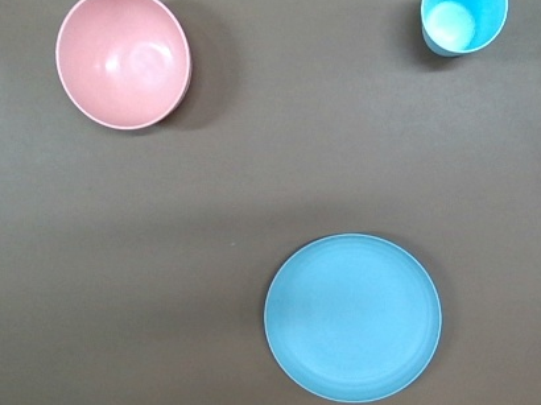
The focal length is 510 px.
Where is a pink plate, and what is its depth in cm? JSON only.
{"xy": [122, 45], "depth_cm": 53.6}
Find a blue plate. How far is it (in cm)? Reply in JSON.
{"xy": [354, 305], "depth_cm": 59.5}
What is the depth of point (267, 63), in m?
0.545
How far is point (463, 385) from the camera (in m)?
0.607
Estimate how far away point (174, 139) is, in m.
0.567
